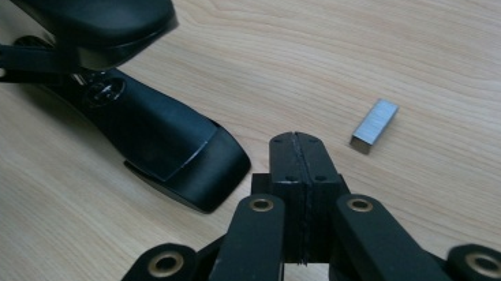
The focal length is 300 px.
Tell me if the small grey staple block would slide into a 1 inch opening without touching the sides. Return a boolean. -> True
